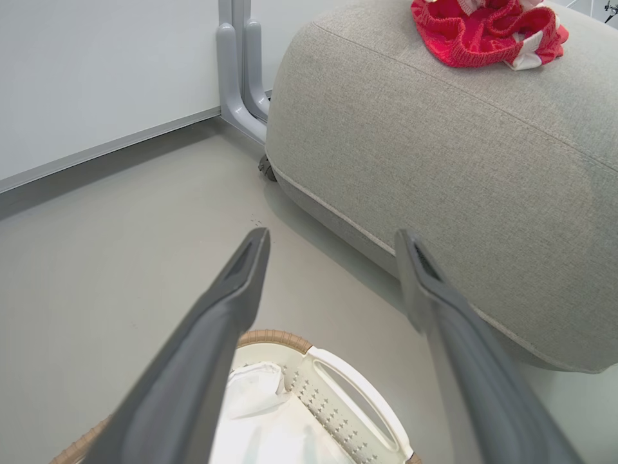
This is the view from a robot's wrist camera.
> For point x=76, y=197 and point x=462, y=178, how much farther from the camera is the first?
24.8 centimeters farther.
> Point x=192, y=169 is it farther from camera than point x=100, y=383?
yes
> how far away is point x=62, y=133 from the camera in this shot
Roughly 50.8 centimeters from the viewpoint.
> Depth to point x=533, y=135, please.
About 29.0 centimeters.
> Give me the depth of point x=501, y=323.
I'd estimate 36.9 centimeters.
